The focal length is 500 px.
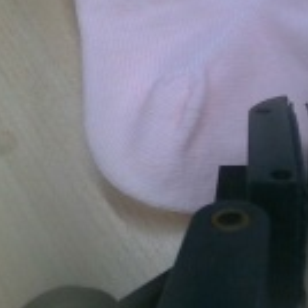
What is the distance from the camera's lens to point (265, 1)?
12.1 cm

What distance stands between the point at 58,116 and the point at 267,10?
5.7cm

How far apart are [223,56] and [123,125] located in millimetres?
27

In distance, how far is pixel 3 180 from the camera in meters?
0.123

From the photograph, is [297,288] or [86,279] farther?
[86,279]

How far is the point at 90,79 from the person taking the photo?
0.118 metres

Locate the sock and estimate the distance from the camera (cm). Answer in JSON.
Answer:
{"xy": [230, 8], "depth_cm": 12.1}

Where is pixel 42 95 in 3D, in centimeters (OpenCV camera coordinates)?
(-2.7, -1.5, 13.3)

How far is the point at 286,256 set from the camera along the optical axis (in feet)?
0.227

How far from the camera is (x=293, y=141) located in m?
0.075

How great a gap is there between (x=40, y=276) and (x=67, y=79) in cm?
4.9

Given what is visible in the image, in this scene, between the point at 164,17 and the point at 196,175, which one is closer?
the point at 196,175

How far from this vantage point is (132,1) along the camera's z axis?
0.127 meters

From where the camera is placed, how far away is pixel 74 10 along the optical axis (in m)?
0.141

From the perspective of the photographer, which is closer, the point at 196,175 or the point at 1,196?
the point at 196,175

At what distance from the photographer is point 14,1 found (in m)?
0.150

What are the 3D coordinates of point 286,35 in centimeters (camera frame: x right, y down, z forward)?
(3.1, -2.8, 11.2)
